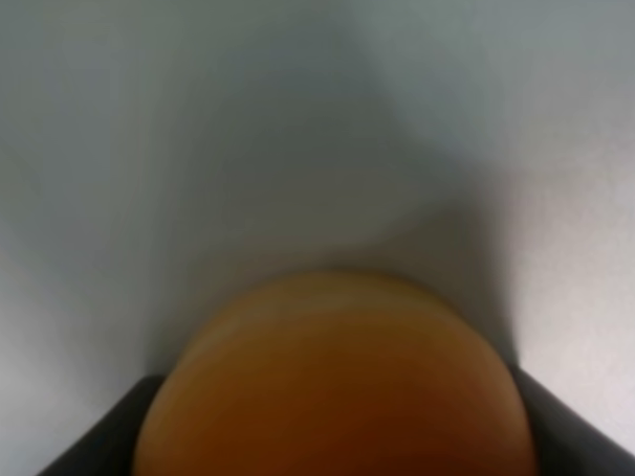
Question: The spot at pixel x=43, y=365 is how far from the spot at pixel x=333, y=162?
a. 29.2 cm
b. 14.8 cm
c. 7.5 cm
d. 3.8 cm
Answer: c

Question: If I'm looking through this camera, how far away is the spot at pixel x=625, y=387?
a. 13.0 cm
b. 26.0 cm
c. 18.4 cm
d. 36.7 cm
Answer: a

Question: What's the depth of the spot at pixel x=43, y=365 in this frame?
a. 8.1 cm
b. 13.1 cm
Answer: b

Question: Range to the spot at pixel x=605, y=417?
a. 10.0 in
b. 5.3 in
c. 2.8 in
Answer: b

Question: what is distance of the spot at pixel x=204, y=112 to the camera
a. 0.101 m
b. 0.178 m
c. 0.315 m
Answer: a

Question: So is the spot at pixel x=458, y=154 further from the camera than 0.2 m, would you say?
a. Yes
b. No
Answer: b

